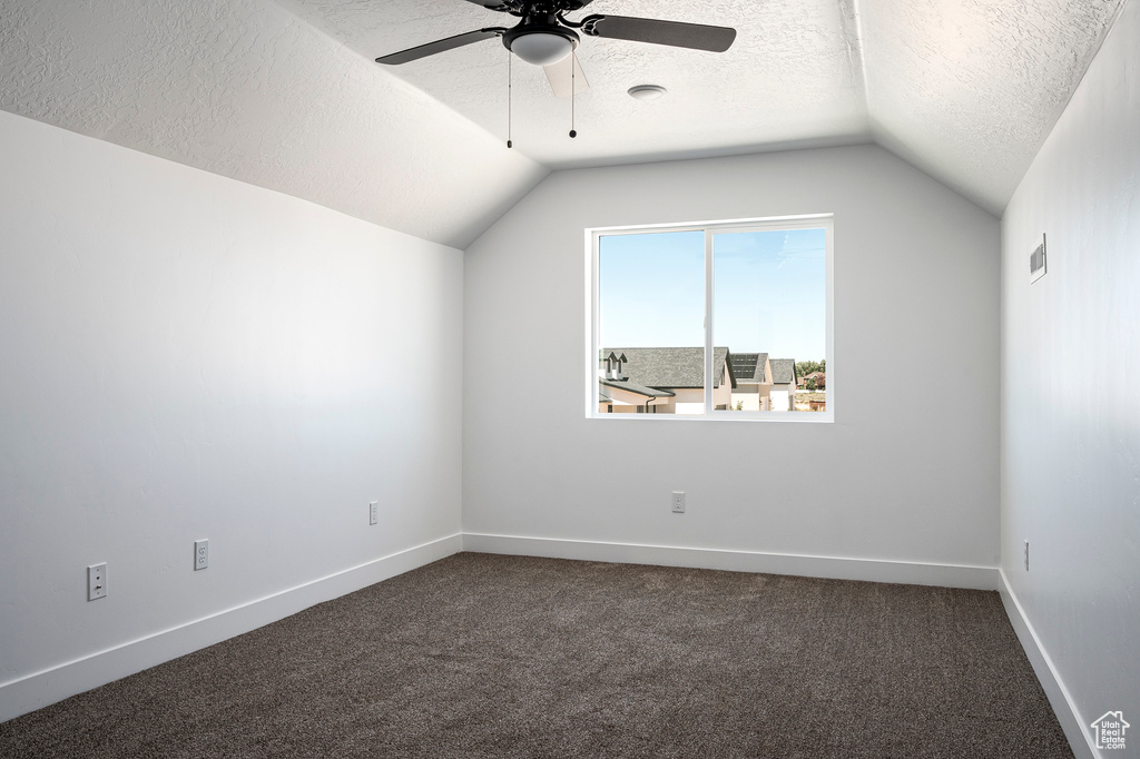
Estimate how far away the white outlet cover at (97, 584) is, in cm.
271.3
